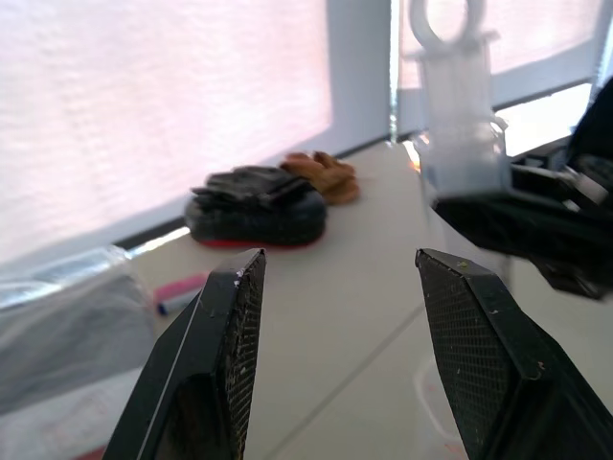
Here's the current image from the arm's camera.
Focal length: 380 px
(1) In this picture, how far from the camera is the point at (x=138, y=126)? Use centimetres. Return JSON.
Solution: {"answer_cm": 70.5}
(2) Estimate how far from the lens the point at (x=283, y=103) is. Use centimetres. Return JSON.
Solution: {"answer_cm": 91.6}
(3) Camera-to-point at (x=229, y=280) range? Use centimetres. Return JSON.
Solution: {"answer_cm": 7.6}
(4) Compute the norm of the vector from the point at (x=445, y=280) to the point at (x=271, y=216). Use centimetres. Return JSON.
Solution: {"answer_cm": 44.9}
